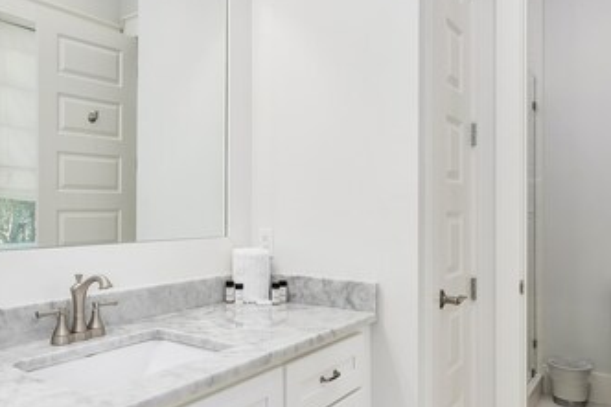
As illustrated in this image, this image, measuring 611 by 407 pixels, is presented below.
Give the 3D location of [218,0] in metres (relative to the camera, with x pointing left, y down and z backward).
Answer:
(0.31, -0.71, -1.92)

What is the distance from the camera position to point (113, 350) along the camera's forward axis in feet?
4.32

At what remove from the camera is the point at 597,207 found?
3423 mm

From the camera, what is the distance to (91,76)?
1493 millimetres

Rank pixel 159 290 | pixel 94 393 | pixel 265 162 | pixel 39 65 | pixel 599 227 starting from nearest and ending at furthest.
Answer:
pixel 94 393 → pixel 39 65 → pixel 159 290 → pixel 265 162 → pixel 599 227

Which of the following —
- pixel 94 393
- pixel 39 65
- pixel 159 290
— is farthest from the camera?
pixel 159 290

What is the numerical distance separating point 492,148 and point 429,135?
62 centimetres

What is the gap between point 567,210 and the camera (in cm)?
350

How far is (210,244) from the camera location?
1835 mm

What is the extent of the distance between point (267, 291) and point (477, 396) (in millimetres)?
1026

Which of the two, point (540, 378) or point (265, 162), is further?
point (540, 378)

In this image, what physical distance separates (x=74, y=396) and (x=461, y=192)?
5.27ft

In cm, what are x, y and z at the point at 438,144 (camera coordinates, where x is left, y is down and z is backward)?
(-42, -19, -184)

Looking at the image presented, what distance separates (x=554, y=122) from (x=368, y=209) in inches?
88.2

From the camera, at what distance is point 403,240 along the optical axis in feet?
5.61

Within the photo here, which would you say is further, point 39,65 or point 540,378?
point 540,378

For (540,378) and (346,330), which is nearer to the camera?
(346,330)

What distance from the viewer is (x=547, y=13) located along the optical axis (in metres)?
3.54

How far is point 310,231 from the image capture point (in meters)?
1.88

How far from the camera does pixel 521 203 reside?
221 centimetres

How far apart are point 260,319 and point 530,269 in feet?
7.81

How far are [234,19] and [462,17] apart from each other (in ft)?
2.89

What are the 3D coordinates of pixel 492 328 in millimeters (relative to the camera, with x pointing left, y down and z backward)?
(-725, 497, -2240)
